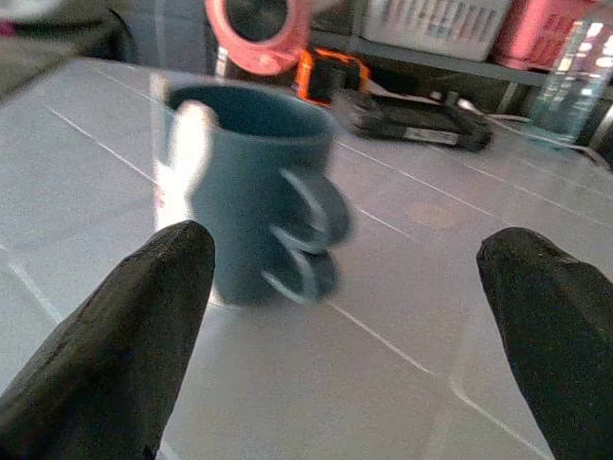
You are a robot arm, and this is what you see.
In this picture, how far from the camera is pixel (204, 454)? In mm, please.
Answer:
About 139 mm
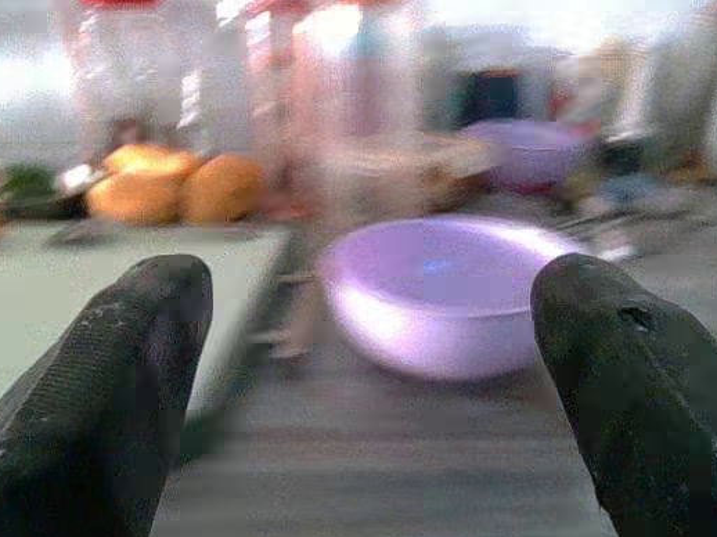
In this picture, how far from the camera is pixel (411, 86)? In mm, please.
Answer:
About 427 mm
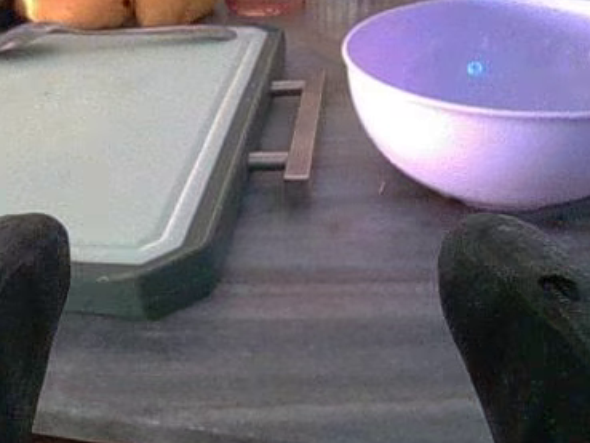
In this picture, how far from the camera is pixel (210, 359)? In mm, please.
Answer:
About 209 mm
